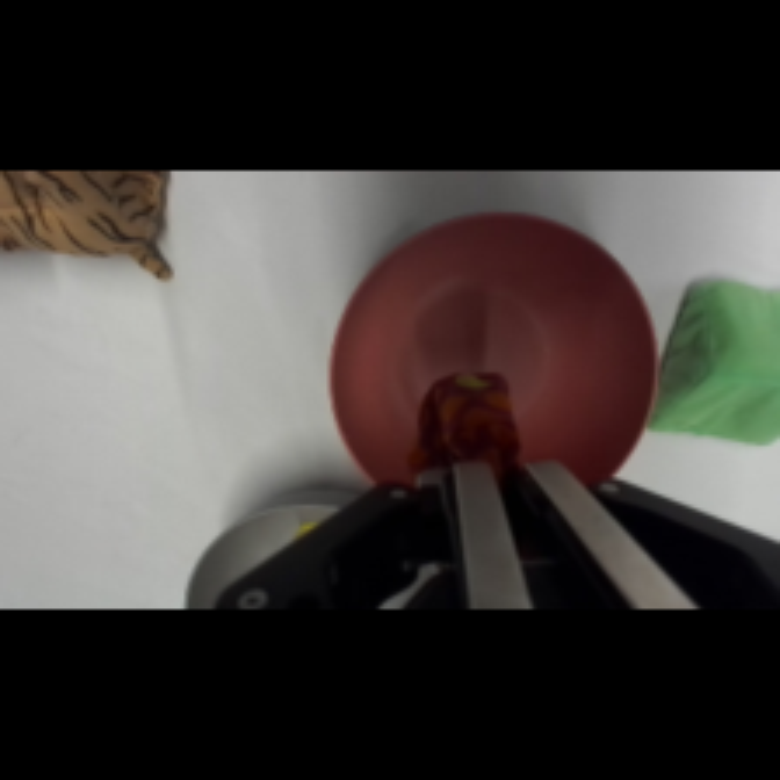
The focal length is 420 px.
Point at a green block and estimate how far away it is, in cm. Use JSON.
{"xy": [722, 360], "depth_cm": 22.7}
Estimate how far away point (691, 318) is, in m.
0.25
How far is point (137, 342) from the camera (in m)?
0.29
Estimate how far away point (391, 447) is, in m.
0.27
